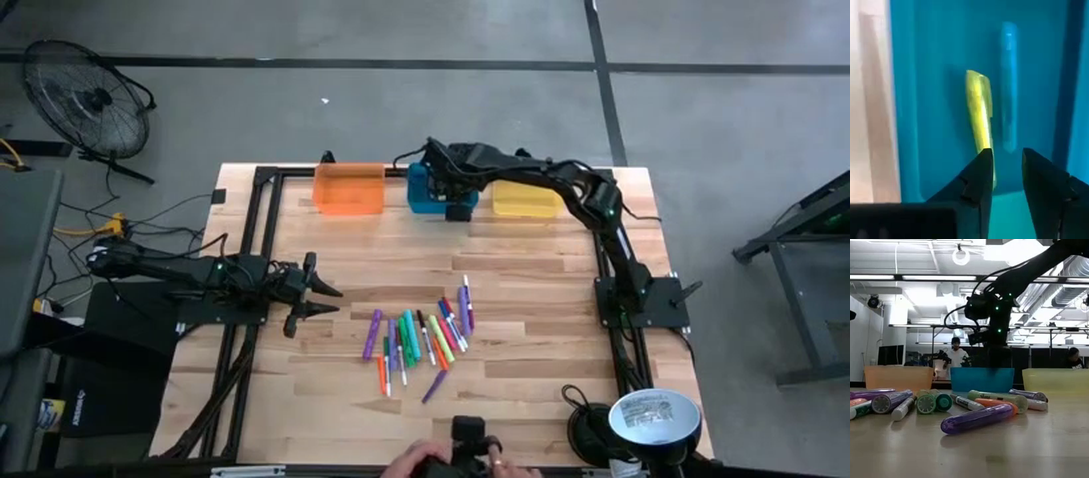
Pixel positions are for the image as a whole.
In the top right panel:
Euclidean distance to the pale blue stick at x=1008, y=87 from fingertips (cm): 6.6
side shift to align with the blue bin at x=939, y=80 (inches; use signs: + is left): 1.7
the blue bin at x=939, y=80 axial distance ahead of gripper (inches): 1.8
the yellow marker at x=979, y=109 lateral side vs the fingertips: left
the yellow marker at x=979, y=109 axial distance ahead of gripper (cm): 4.2
